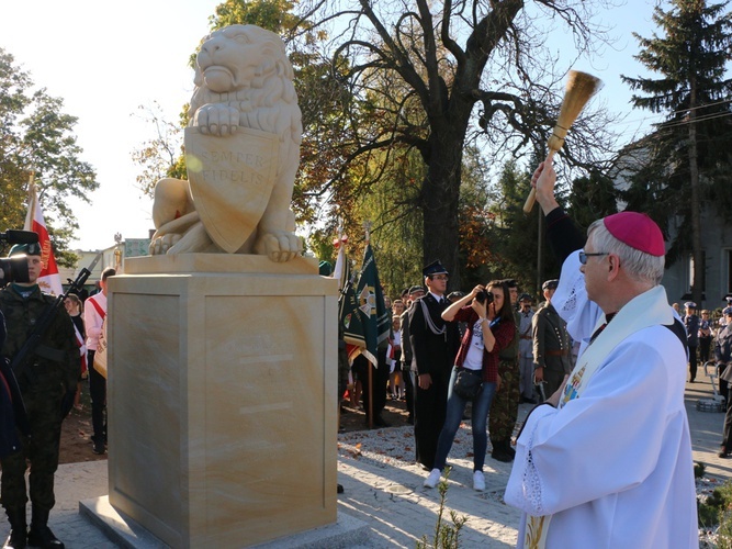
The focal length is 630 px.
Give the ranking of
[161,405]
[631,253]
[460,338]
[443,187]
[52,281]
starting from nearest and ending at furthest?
[631,253]
[161,405]
[460,338]
[52,281]
[443,187]

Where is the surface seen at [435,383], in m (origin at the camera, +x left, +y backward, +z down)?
(-0.71, -6.54, 1.13)

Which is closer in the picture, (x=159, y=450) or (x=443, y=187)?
(x=159, y=450)

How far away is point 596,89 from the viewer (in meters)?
3.10

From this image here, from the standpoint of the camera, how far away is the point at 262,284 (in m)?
4.00

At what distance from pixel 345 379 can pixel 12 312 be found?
17.9 ft

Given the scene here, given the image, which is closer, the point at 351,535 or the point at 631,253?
the point at 631,253

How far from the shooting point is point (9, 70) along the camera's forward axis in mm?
26647

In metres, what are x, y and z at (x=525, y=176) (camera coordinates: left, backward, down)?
(-7.49, -29.91, -4.63)

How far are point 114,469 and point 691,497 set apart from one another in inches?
154

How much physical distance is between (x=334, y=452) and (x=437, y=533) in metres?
2.14

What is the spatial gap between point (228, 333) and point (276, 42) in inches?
81.6

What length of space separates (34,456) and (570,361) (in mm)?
6386

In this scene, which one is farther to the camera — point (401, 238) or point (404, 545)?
point (401, 238)

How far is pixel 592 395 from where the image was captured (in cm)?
190

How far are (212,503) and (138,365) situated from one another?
3.55ft

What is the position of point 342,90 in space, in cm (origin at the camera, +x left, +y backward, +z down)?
(45, -1232, -359)

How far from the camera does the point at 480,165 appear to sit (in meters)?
13.8

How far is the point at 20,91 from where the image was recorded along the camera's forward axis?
28.5 meters

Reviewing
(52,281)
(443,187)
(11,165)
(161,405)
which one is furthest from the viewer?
(11,165)

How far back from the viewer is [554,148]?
9.92ft

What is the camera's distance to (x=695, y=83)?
24265 millimetres

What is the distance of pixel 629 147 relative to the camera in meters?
13.6
